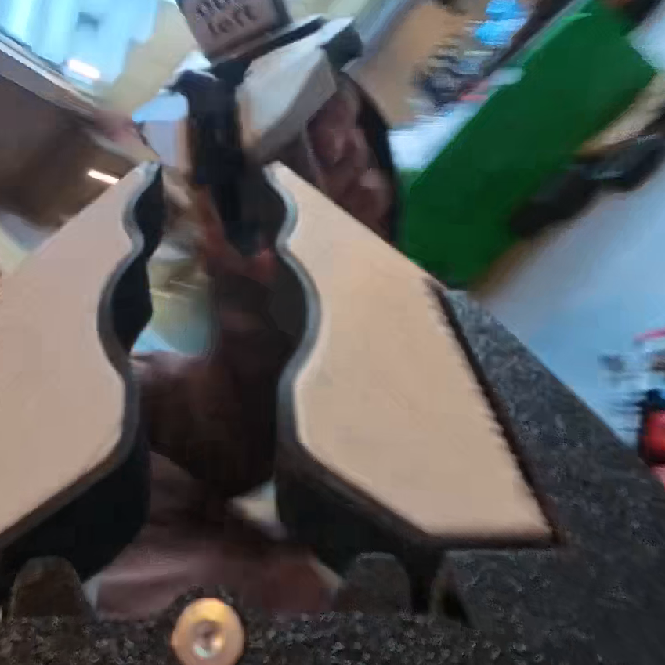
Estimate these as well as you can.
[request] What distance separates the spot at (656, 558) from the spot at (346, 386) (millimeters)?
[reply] 35 millimetres
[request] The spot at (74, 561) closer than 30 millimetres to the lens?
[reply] No
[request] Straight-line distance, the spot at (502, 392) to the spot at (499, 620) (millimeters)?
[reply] 29 millimetres
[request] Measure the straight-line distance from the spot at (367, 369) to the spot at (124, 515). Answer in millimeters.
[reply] 35 millimetres
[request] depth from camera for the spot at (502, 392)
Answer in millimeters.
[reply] 87 millimetres
